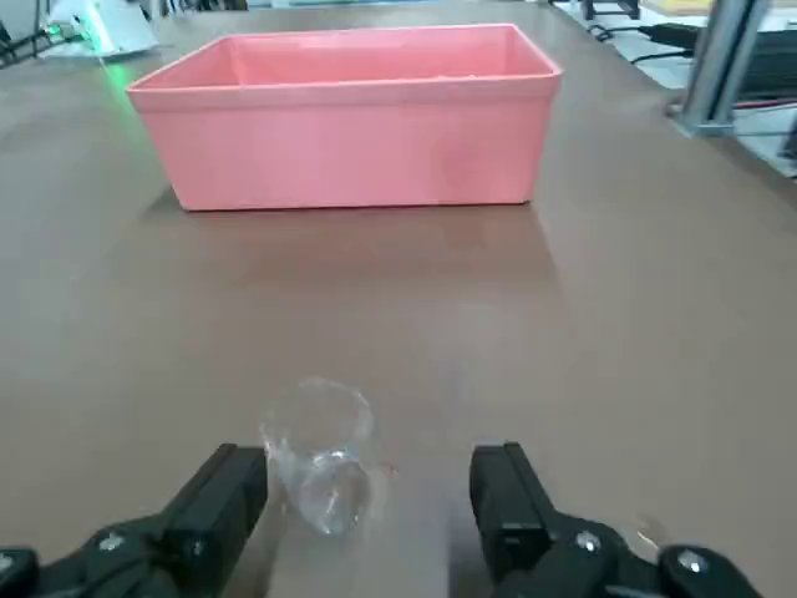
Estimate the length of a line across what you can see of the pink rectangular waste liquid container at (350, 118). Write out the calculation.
Real span ≈ 30.4 cm
Opposite edges: (143, 122), (550, 112)
Span in pixels = sqrt((550 - 143)^2 + (122 - 112)^2) = 407 px
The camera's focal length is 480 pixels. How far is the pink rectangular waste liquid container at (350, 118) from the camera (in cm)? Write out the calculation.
Depth = focal length * real span / span in pixels = 480 * 30.4 / 407 = 35.9 cm
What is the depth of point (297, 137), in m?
0.36
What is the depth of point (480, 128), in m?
0.36
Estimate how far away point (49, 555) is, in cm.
18.7
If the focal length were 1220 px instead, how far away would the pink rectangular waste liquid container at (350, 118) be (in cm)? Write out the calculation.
Depth = focal length * real span / span in pixels = 1220 * 30.4 / 407 = 91.1 cm
